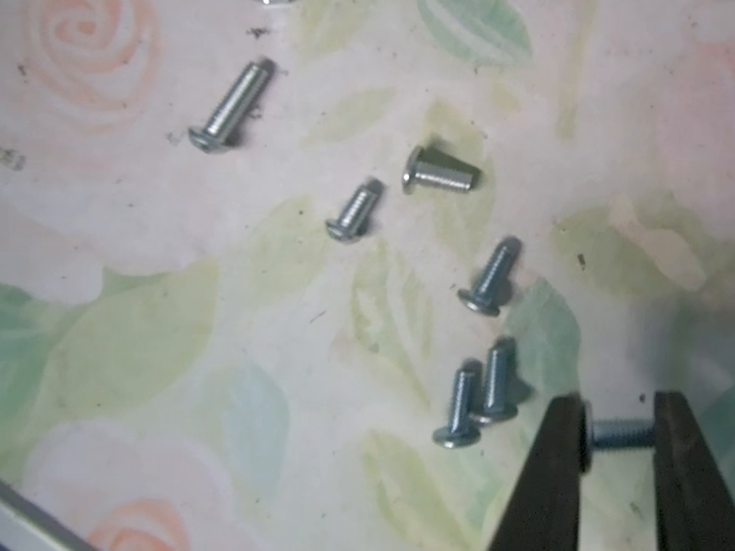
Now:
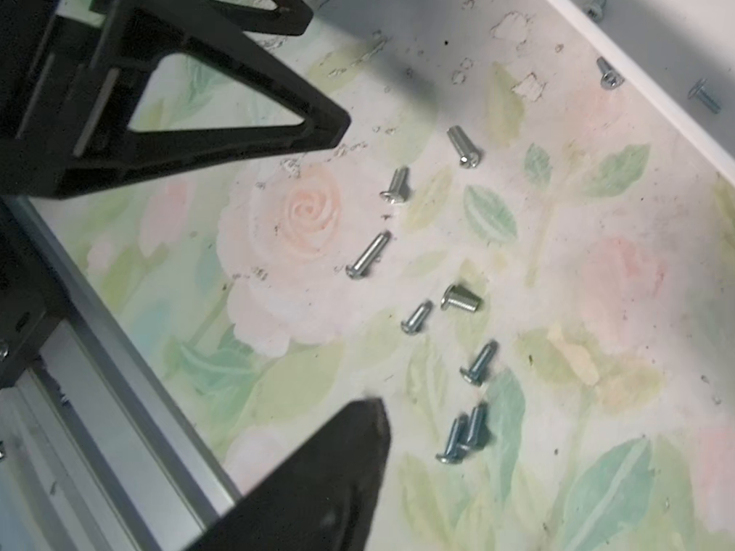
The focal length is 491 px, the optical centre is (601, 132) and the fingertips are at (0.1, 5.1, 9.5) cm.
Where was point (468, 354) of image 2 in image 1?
[465, 263]
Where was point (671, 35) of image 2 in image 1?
out of view
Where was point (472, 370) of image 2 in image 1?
[480, 291]
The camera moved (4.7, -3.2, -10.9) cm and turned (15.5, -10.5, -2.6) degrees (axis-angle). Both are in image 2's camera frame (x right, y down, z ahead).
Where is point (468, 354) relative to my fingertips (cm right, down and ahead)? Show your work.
Same point in image 1: (465, 263)
Lens distortion: small
Without the rotation = (465, 263) rotated by (-15.5, 10.5, 2.6) degrees = (539, 407)
Disparity in x = 539 − 468 = 71 px
Pixels from centre = 539 − 601 = -62 px
Depth = (focal length × move right − pixels from centre × move ahead) ÷ disparity = (491 × 4.7 − (-62) × (-10.9)) ÷ 71 = (2307.7 − 675.8) ÷ 71 = 1631.9 ÷ 71 = 23.0 cm
Right of the camera ≈ -6.2 cm
Down from the camera ≈ 9.7 cm
From the fingertips = (right, down, depth) − fingertips = (-6.2, 9.7, 23.0) − (0.1, 5.1, 9.5) = (-6.3, 4.6, 13.5) cm
Is that point where the fingertips would close? no
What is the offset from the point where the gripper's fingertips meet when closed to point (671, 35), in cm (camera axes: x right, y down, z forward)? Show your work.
Same point in image 1: out of view, so can't triangulate
Estimated depth ≈ 24.5 cm
Right of the camera ≈ 3.5 cm
Down from the camera ≈ -4.5 cm
From the fingertips = (right, down, depth) − fingertips = (3.5, -4.5, 24.5) − (0.1, 5.1, 9.5) = (3.4, -9.6, 15.0) cm
Is that point where the fingertips would close? no
